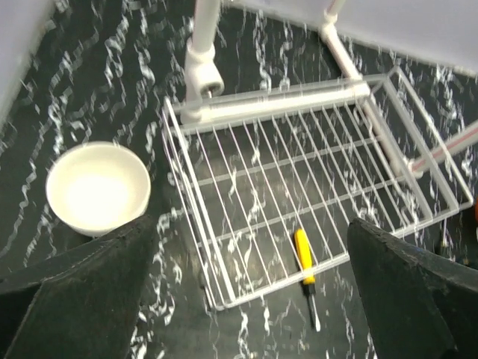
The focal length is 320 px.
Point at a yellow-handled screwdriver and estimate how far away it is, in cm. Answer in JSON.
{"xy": [302, 242], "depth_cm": 50.7}
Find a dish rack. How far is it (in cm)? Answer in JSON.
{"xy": [288, 161], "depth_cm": 57.6}
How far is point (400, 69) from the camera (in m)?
0.76
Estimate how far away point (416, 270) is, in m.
0.09
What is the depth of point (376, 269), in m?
0.11
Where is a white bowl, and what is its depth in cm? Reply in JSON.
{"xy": [97, 182], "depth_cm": 43.2}
